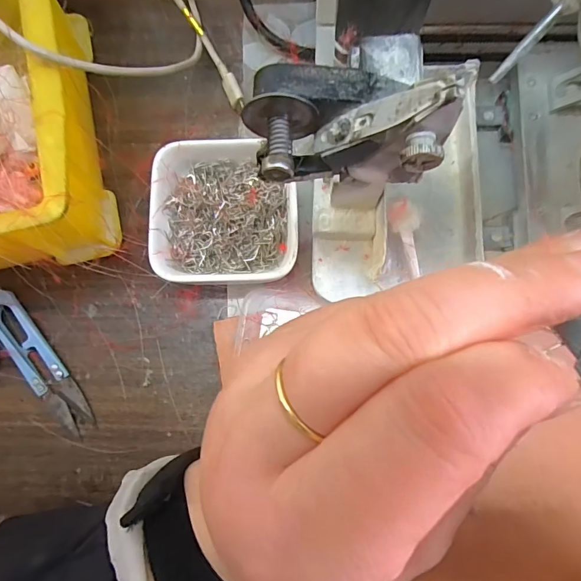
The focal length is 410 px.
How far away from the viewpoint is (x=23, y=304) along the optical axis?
25.5cm

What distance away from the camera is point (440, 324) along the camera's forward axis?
7.3 centimetres

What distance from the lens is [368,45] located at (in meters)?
0.133

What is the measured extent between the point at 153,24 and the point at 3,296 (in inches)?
8.15

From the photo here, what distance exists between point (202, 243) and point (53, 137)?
88 millimetres

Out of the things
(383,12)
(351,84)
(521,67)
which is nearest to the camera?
(351,84)

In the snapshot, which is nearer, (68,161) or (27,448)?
(68,161)

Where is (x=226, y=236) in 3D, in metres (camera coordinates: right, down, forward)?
(-0.037, -0.032, 0.238)

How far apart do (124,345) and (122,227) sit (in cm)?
7.3

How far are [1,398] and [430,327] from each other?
0.268 meters

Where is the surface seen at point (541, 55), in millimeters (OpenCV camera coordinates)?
(135, -127, 217)

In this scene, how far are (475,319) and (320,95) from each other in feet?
0.269

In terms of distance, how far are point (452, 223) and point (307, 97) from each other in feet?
0.456

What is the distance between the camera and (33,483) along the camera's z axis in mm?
239

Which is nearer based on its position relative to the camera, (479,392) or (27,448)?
(479,392)

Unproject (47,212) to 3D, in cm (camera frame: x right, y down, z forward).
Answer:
(-10.8, -3.5, 18.3)

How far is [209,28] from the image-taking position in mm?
279

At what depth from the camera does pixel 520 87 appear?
220 mm

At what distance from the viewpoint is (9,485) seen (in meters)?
0.238

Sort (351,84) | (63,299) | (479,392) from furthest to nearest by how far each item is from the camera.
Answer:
(63,299) → (351,84) → (479,392)

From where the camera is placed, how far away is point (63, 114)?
0.195 m

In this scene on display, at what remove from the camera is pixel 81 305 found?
25.2cm

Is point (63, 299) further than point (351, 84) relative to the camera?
Yes
